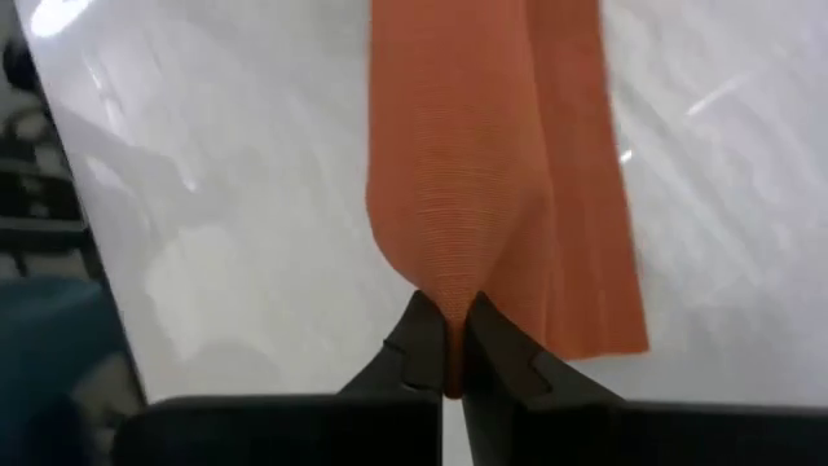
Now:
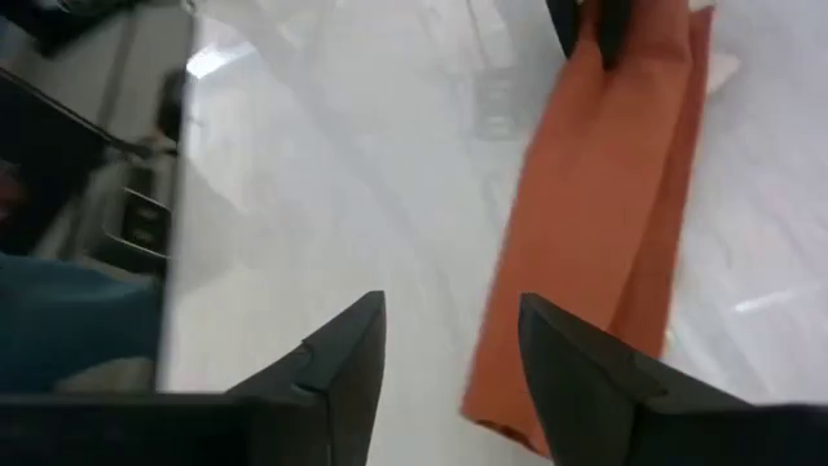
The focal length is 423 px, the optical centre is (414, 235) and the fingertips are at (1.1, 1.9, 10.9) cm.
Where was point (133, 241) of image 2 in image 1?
[31, 219]
